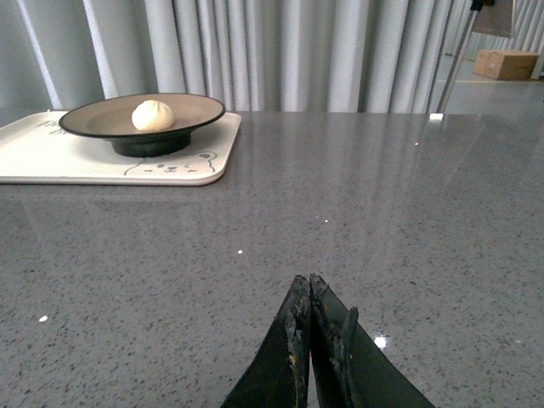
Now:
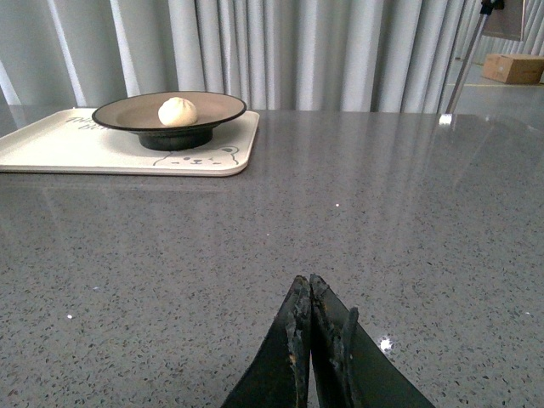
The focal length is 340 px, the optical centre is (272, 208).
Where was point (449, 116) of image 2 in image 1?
[439, 116]
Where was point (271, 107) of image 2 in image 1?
[255, 108]
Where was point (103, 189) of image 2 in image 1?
[67, 201]
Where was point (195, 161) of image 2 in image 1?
[170, 169]
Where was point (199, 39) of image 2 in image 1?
[178, 38]
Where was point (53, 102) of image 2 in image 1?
[28, 104]
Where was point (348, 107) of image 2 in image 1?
[334, 108]
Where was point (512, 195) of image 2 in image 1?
[503, 202]
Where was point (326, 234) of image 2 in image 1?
[303, 250]
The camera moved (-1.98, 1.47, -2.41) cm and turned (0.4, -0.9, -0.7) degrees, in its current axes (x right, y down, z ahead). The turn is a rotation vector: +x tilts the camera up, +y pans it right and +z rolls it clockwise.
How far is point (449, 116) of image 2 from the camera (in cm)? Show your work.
Match in image 1: (439, 116)
Lens distortion: small
Corrected for the turn = (439, 116) rotated by (-0.4, 0.9, 0.7) degrees = (446, 120)
Shift in y = 120 - 116 = 4 px, too small to triangulate
Depth by eye: about 67.9 cm
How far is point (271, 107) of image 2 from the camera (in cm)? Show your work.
Match in image 1: (255, 108)
Lens distortion: small
Corrected for the turn = (255, 108) rotated by (-0.4, 0.9, 0.7) degrees = (262, 110)
Shift in x = 262 - 271 = -9 px, too small to triangulate
Depth by eye: about 70.6 cm
